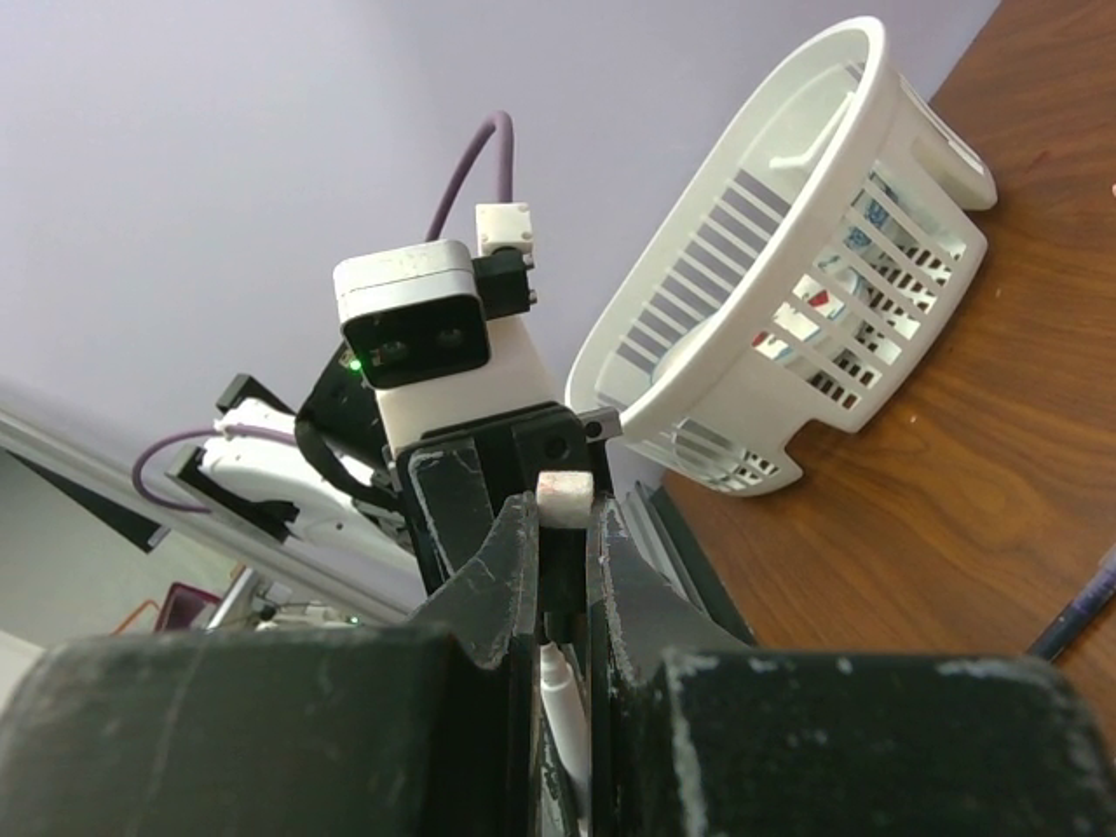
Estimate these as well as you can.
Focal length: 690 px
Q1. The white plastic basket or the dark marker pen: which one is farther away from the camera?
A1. white plastic basket

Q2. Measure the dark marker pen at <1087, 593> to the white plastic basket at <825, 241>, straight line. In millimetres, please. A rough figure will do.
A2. 246

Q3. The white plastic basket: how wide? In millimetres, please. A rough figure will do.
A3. 329

